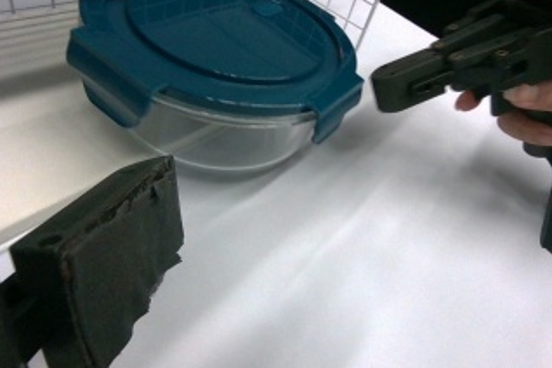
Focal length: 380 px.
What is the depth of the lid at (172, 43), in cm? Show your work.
Physical span ≈ 14.6 cm
Edge pixels: (71, 35), (354, 58)
Span in pixels = √((354 − 71)² + (58 − 35)²) = 284 px
Depth = focal length × physical span / span in pixels = 380 × 14.6 / 284 = 19.5 cm
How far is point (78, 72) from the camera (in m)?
0.18
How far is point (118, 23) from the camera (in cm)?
18.7
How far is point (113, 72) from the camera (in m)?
0.17
